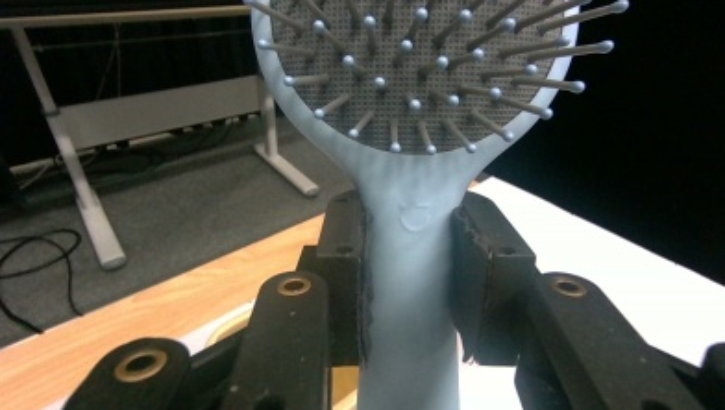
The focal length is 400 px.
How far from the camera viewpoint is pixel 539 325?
66 mm

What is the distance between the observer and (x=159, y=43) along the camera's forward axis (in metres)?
1.536

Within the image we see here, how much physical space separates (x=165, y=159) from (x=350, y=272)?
2032mm

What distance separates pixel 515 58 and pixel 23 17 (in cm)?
104.2

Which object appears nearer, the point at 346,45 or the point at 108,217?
the point at 346,45

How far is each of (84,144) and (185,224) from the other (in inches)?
17.67

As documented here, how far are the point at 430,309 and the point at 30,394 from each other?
0.381 meters

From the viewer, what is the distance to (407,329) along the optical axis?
93mm

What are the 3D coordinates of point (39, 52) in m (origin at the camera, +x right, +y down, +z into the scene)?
(-1.024, -0.484, 1.293)

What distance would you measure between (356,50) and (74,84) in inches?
66.68

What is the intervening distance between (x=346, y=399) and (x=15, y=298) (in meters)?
1.445

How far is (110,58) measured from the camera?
145.2 cm

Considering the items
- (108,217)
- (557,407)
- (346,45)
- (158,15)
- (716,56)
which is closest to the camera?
(557,407)

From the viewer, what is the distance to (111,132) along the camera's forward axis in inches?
58.50

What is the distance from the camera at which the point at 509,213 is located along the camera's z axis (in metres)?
0.524

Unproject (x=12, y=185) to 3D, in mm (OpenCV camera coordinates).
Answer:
(-1206, -66, 1396)

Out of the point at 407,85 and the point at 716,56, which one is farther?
the point at 716,56

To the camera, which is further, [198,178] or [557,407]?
[198,178]

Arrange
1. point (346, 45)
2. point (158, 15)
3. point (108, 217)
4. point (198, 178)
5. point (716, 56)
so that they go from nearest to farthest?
point (346, 45) < point (716, 56) < point (158, 15) < point (108, 217) < point (198, 178)

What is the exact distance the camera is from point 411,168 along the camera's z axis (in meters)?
0.088

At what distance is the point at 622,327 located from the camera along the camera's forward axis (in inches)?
2.38

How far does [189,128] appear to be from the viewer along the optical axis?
2099mm

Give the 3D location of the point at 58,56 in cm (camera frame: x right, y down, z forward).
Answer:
(-99.6, -48.8, 133.2)
